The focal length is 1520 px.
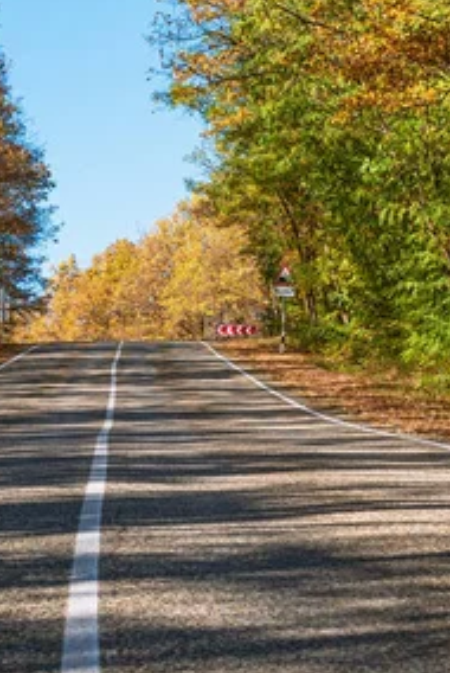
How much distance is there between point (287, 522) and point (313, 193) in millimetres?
23982

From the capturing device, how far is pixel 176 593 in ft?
23.0

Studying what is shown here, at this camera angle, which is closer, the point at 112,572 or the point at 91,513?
the point at 112,572

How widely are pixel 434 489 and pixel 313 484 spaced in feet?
3.27

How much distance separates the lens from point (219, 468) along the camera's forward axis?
13.8m

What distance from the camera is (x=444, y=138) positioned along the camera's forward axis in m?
23.1

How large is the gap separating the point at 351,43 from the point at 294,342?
30.7 metres

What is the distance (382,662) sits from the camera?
547cm

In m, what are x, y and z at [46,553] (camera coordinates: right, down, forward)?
(-0.99, 1.20, 8.40)

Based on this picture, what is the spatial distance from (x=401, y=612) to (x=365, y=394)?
21809 millimetres

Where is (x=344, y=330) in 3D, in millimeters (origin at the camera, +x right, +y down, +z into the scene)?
(2829, -136, 35966)

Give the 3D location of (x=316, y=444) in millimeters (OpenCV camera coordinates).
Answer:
(1007, 1189, 16718)

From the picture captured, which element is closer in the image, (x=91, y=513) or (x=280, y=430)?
(x=91, y=513)

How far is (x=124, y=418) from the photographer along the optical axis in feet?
72.7

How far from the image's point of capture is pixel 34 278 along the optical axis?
66.9m

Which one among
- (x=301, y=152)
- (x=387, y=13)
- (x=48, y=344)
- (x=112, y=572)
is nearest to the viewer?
(x=112, y=572)

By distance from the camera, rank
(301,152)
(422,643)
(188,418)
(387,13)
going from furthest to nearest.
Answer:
(301,152), (188,418), (387,13), (422,643)

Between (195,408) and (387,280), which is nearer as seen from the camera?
(195,408)

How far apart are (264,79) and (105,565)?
23.3 meters

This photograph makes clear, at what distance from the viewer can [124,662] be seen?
5.52 meters

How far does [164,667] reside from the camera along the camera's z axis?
5.42m

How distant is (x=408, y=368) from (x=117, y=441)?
608 inches

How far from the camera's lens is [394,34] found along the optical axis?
20.0 meters
